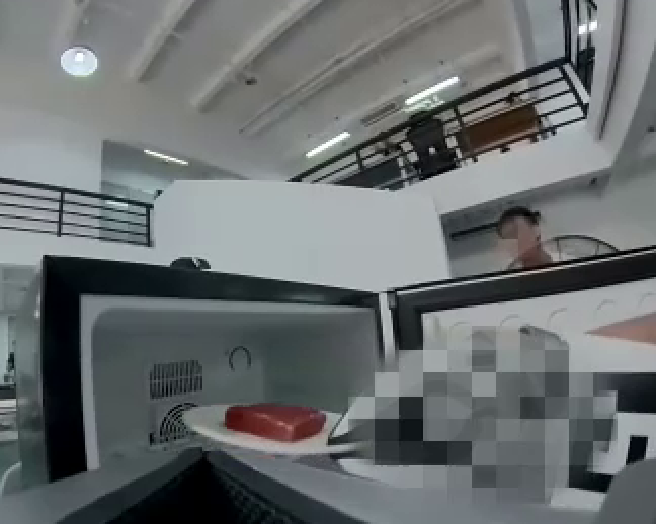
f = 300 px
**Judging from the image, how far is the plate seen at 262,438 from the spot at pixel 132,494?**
around 0.5 feet

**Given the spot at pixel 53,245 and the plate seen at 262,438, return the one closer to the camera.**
the plate seen at 262,438

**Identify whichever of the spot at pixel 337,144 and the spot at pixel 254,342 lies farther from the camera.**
the spot at pixel 337,144

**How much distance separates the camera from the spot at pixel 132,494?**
around 0.2 feet

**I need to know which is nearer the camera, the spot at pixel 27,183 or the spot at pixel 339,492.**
the spot at pixel 339,492

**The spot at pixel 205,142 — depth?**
around 17.8 feet

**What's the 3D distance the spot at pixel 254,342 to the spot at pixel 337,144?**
around 22.1 feet

